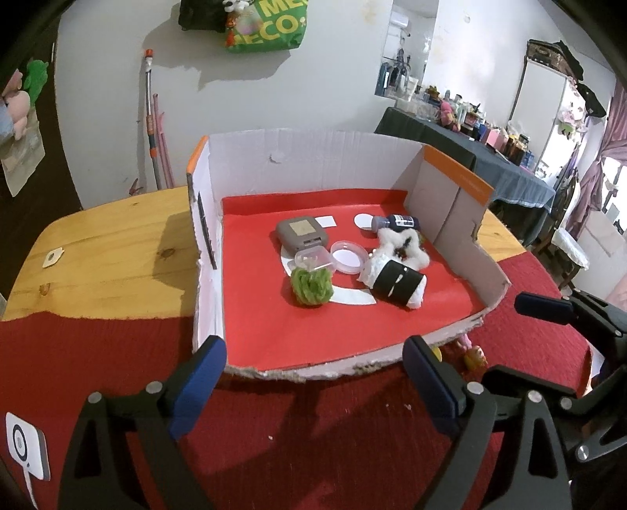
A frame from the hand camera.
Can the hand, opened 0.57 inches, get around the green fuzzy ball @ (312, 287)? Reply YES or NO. NO
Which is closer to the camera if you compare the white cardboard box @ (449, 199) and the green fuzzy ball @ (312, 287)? the green fuzzy ball
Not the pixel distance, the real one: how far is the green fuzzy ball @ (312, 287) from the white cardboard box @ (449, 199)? 20.6 centimetres
